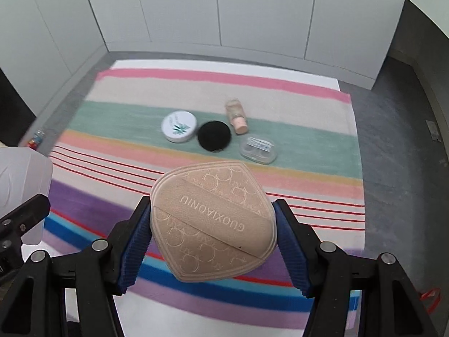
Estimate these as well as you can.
In a coordinate system for this image where y increases upward, would the beige powder puff @ (x=210, y=220) get a lower y value than the round white compact @ (x=179, y=126)? -> Yes
Moving your eyes upward from the bottom of the picture, which do you hit first: the round white compact @ (x=179, y=126) or the beige powder puff @ (x=210, y=220)? -> The beige powder puff
Stretching a string straight from the camera to each, which of the round white compact @ (x=179, y=126) or the beige powder puff @ (x=210, y=220) needs less string? -> The beige powder puff
